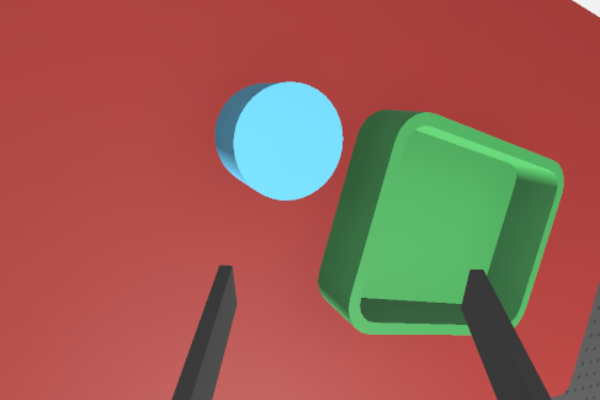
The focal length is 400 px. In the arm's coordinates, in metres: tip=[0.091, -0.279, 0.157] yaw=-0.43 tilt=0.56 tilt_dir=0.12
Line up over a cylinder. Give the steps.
Cylinder: pixel (280, 138)
Spot straight below the gripper: (264, 217)
Offset right in the image ≈ -0.004 m
Offset up in the image ≈ 0.048 m
Image right, in the arm's axes = (cos(yaw), sin(yaw)) = (cos(-0.43), sin(-0.43)) = (0.909, -0.417)
Image up, in the arm's axes = (-sin(yaw), cos(yaw)) = (0.417, 0.909)
Move = offset right × image right + offset up × image up = -0.004 × (0.909, -0.417) + 0.048 × (0.417, 0.909) = (0.016, 0.045) m
Target = tip + move = (0.091, -0.279) + (0.016, 0.045) = (0.107, -0.234) m
Distance to move = √(0.016² + 0.045²) = 0.048 m
Lined up before moving (within 0.02 m)? 0.048 ≥ 0.02, so no
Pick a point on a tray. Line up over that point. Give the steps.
Tray: pixel (435, 224)
Spot straight below the gripper: (264, 217)
Offset right in the image ≈ 0.124 m
Offset up in the image ≈ -0.020 m
Image right, in the arm's axes = (cos(yaw), sin(yaw)) = (cos(-0.43), sin(-0.43)) = (0.909, -0.417)
Image up, in the arm's axes = (-sin(yaw), cos(yaw)) = (0.417, 0.909)
Move = offset right × image right + offset up × image up = 0.124 × (0.909, -0.417) + (-0.020) × (0.417, 0.909) = (0.104, -0.070) m
Target = tip + move = (0.091, -0.279) + (0.104, -0.070) = (0.195, -0.349) m
Distance to move = √(0.104² + (-0.070)²) = 0.125 m
Lined up before moving (within 0.02 m)? 0.125 ≥ 0.02, so no
